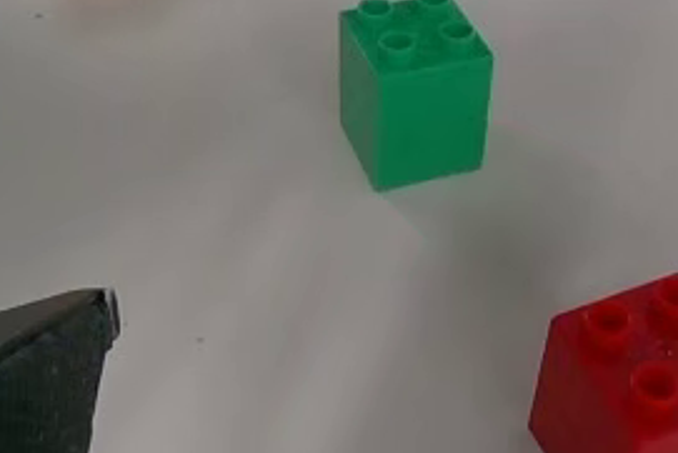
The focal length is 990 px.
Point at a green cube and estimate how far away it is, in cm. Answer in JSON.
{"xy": [414, 63], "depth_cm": 24.5}
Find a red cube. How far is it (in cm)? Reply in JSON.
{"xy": [654, 396], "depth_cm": 17.7}
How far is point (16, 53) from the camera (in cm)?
30.2
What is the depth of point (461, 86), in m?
0.250
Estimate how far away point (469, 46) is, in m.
0.248
